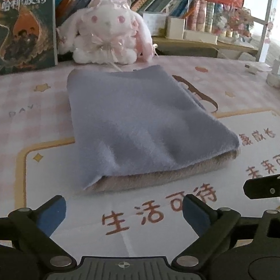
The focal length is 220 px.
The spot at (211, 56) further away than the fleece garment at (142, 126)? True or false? true
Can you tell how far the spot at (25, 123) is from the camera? 31 centimetres
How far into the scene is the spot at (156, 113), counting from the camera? 26 centimetres
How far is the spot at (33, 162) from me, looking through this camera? 25 centimetres
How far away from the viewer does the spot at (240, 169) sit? 27 centimetres
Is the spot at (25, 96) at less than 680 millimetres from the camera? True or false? true
